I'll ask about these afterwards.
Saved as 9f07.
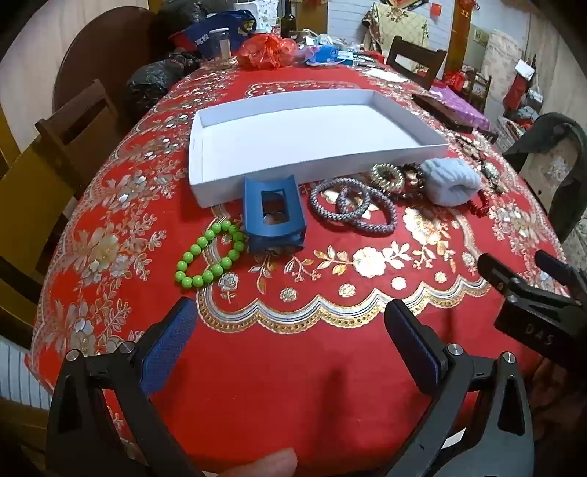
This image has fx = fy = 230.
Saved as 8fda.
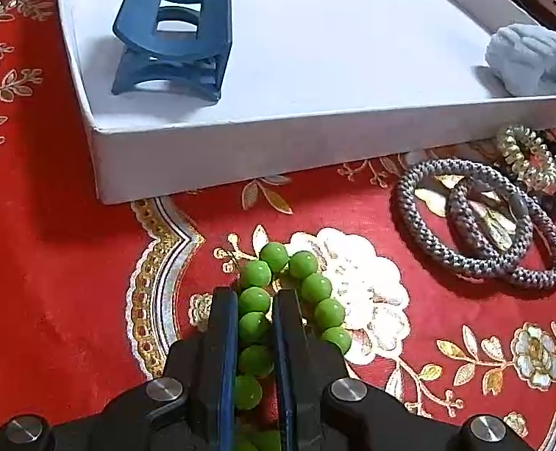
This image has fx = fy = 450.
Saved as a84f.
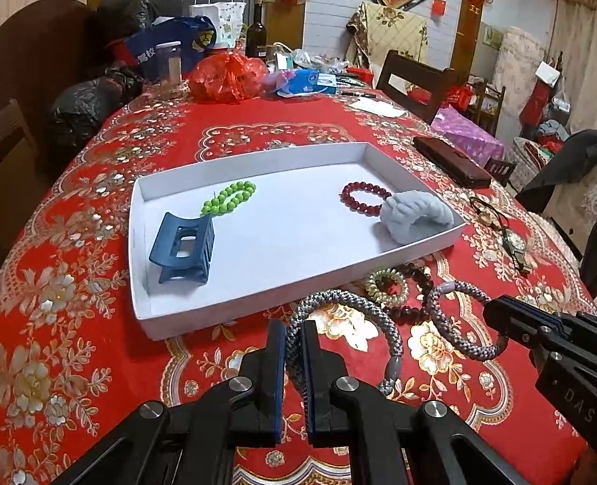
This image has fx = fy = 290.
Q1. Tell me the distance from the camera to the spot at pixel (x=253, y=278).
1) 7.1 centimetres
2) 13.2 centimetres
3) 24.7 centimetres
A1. 3)

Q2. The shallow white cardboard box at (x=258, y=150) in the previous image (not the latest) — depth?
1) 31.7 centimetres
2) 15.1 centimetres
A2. 2)

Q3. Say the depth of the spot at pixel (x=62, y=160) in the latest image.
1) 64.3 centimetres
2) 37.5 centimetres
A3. 1)

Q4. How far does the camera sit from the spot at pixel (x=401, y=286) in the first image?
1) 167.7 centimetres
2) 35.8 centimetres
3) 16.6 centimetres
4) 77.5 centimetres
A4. 3)

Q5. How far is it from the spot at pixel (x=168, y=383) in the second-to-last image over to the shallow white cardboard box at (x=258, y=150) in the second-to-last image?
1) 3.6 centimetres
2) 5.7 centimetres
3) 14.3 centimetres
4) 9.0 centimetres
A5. 4)

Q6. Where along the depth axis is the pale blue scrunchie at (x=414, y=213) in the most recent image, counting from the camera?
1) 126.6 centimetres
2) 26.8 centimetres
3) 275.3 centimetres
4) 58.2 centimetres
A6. 2)

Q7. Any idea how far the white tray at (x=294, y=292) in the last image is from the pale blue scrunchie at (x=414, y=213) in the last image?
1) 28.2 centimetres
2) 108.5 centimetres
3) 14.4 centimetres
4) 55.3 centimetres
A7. 3)

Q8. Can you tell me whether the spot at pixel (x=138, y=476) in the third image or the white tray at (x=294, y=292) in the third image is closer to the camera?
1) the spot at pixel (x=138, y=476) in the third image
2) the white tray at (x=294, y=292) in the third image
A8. 1)

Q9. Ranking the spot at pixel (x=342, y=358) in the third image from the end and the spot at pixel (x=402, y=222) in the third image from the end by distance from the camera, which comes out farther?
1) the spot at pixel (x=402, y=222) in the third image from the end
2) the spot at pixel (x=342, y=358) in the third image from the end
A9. 1)

